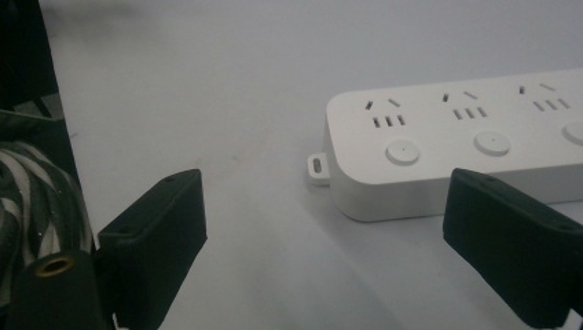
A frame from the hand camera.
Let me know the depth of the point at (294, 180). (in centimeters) around 17.0 cm
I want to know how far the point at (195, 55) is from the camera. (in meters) around 0.271 m
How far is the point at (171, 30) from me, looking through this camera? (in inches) around 12.1 in
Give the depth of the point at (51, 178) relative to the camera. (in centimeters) around 23.0 cm
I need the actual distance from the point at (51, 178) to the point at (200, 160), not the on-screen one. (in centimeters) around 13.7 cm
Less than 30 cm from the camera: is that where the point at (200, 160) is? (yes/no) yes
